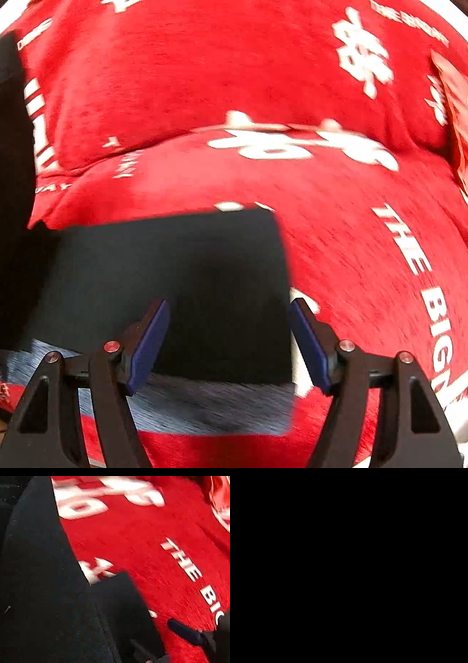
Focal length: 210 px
How far back from the lens is the red cover near (138, 559)?
(A) 0.797 meters (B) 0.544 meters (C) 0.372 meters (D) 0.254 meters
Answer: C
What's the z-distance of the black pants near (8, 589) from the camera?
(A) 0.154 meters (B) 0.084 meters
Answer: B
How much distance separates the camera from pixel (174, 487)?
(A) 0.627 meters (B) 1.286 meters
Answer: A
Give the 3D distance separating the black pants near (8, 589) and pixel (58, 494).
(A) 0.575 meters (B) 0.395 meters
Answer: B
